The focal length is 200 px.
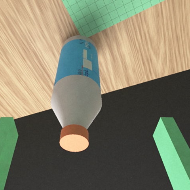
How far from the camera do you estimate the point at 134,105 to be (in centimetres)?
64.7

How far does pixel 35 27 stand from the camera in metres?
0.314

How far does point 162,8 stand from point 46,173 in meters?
0.507

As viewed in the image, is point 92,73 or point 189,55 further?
point 189,55

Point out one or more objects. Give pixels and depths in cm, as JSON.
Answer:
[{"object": "bottle", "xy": [76, 91], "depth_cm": 22.1}]

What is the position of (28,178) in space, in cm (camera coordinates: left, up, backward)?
(20.0, -25.3, -57.1)

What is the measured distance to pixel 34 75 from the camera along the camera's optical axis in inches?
14.80

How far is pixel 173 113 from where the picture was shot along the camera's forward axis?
57.7cm

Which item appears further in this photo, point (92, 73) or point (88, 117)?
point (92, 73)

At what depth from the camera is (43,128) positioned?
2.328 ft

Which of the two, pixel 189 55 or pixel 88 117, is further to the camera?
pixel 189 55

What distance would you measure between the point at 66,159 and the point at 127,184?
0.194 m

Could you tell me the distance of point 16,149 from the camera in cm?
67.8

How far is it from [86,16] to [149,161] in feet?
1.227

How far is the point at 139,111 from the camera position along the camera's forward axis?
620 mm

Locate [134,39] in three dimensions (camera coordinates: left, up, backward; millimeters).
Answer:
(-65, 94, -337)

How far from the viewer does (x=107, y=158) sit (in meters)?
0.537

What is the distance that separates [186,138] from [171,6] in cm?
33.5
